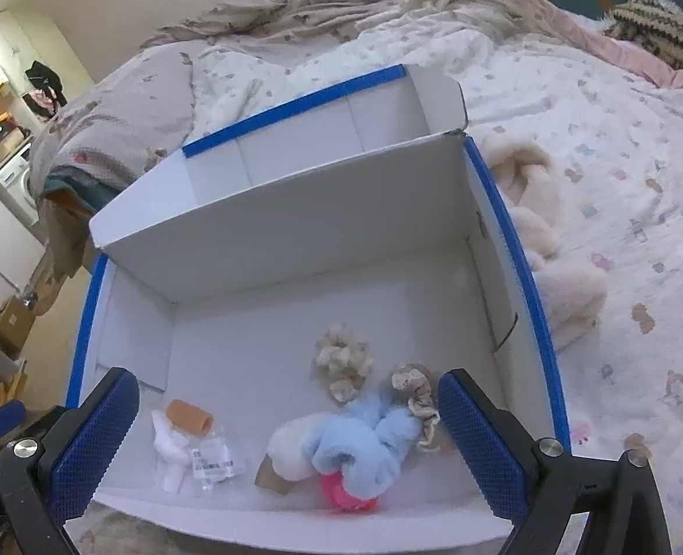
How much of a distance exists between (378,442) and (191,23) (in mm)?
1630

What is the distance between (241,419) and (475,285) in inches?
9.18

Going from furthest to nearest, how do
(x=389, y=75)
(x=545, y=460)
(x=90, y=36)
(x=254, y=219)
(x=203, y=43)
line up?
(x=90, y=36)
(x=203, y=43)
(x=389, y=75)
(x=254, y=219)
(x=545, y=460)

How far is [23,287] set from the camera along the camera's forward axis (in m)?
1.816

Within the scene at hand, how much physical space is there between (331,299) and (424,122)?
25.8 centimetres

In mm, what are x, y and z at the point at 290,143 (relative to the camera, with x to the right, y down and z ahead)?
(-64, -177, 446)

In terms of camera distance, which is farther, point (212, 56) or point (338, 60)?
point (212, 56)

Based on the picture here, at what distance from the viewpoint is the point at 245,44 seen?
109.6cm

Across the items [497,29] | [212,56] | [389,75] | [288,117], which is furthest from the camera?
[212,56]

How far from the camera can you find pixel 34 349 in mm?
1374

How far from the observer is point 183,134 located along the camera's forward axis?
0.686 meters

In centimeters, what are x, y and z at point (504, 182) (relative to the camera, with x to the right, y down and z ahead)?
(18.3, -10.1, 35.7)

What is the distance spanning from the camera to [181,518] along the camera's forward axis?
16.8cm

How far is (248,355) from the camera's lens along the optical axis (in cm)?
32.5

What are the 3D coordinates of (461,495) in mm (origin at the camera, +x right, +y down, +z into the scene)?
(91, 155, 213)

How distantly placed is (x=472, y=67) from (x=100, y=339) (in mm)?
840

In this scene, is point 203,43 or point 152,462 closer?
point 152,462

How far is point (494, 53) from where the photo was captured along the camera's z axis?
0.704m

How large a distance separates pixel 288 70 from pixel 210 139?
0.708 m

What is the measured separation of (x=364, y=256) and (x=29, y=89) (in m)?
3.480

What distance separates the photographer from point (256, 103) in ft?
2.671

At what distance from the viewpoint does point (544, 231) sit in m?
0.280

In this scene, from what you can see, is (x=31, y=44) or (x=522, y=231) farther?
(x=31, y=44)
